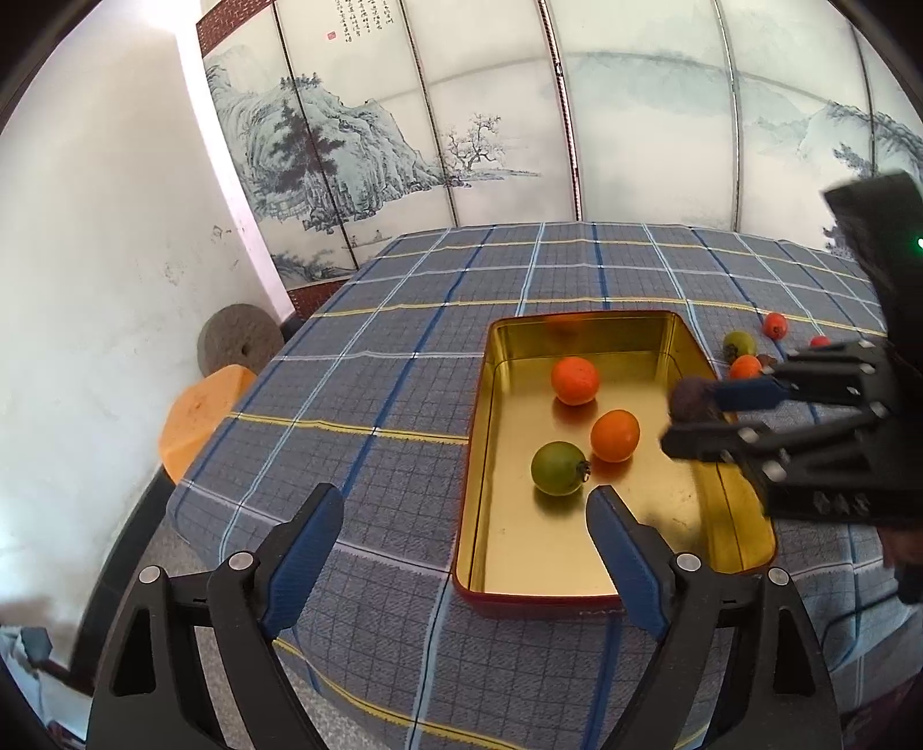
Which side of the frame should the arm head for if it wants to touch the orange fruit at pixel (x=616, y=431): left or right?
Right.
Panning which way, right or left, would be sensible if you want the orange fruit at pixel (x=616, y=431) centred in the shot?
Right.
